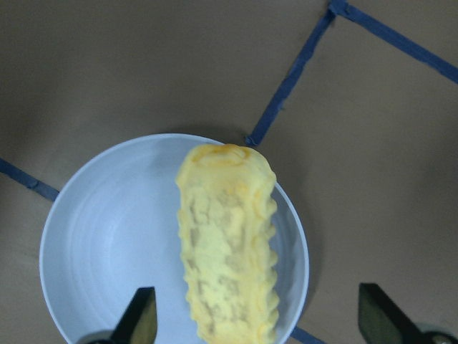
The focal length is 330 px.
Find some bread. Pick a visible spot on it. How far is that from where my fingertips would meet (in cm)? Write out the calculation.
Where the fingertips would meet: at (254, 292), depth ≈ 16.0 cm
Bread: at (226, 182), depth ≈ 20.2 cm
Forward = object depth - fingertip depth = 20.2 - 16.0 = 4.2 cm
Right of the fingertips ≈ -1.4 cm
Down from the fingertips ≈ -5.1 cm
Straight-line distance = √(forward² + right² + down²) = √(4.2² + (-1.4)² + (-5.1)²) = 6.8 cm
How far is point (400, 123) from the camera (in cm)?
25.3
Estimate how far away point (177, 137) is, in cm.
23.9
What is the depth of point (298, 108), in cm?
25.6
